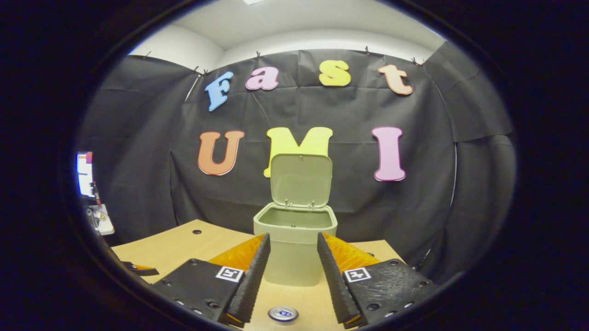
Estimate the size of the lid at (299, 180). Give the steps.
Real size ≈ 19.9 cm
Edges: (270, 179), (331, 182)
Size in the image = √((331 - 270)² + (182 - 179)²) = 61 px
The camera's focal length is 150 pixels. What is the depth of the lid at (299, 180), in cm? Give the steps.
Distance from the camera = focal length · real size / size in the image = 150 · 19.9 / 61 = 48.9 cm
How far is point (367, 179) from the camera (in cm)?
64.8
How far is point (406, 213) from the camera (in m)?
0.587
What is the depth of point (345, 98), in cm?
71.1
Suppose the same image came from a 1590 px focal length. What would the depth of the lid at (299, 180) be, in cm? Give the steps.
Distance from the camera = focal length · real size / size in the image = 1590 · 19.9 / 61 = 518.7 cm
